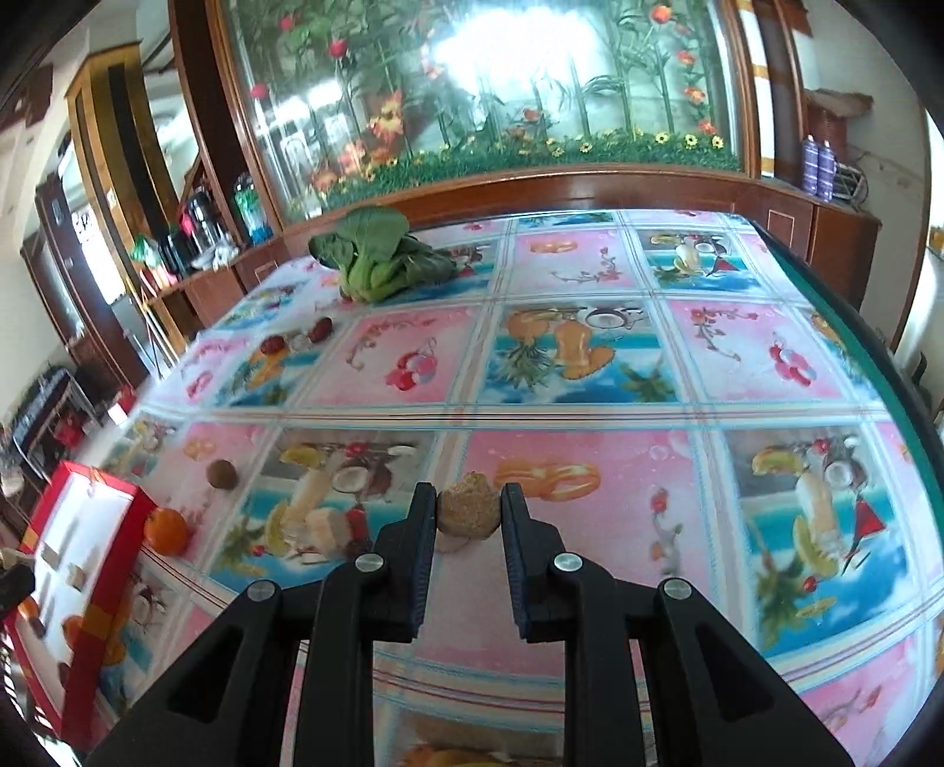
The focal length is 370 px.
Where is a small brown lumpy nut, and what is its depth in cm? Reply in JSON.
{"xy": [470, 510], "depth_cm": 11.3}
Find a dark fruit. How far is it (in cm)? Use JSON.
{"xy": [323, 328], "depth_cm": 33.6}
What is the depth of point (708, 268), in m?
0.30
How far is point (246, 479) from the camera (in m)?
0.22
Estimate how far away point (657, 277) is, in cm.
30.0
